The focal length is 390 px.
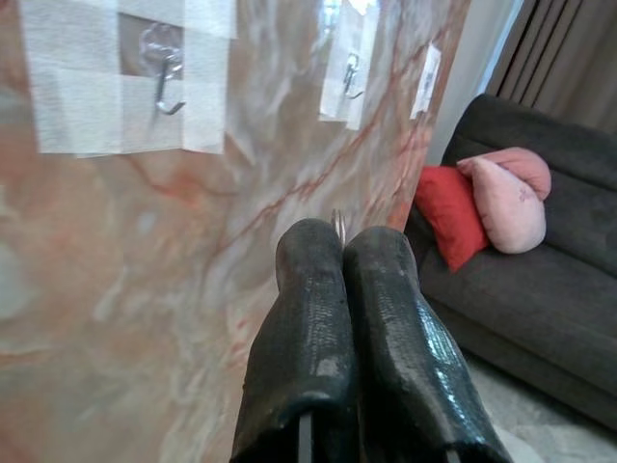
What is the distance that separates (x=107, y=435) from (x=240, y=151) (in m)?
0.190

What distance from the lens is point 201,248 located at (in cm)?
24.7

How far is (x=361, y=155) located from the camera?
44.3cm

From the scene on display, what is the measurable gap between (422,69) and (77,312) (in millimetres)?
523

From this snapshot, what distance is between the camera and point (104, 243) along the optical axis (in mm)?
183

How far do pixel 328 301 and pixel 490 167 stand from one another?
1275mm

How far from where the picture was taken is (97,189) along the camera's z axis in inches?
6.74

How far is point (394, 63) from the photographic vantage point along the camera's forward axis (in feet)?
1.450

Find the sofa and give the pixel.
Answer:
(539, 281)

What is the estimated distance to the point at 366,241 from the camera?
0.307 ft

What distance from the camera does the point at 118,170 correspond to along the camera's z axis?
177 mm

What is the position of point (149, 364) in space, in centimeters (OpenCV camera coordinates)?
(-10.3, 8.4, 24.1)

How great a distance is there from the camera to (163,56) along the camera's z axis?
0.176 meters

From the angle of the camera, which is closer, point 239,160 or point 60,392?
point 60,392

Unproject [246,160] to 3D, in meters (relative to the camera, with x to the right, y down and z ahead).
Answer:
(-0.045, -0.046, 0.258)

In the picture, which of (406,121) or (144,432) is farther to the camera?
(406,121)

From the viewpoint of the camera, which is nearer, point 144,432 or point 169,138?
point 169,138

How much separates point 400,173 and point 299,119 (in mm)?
358
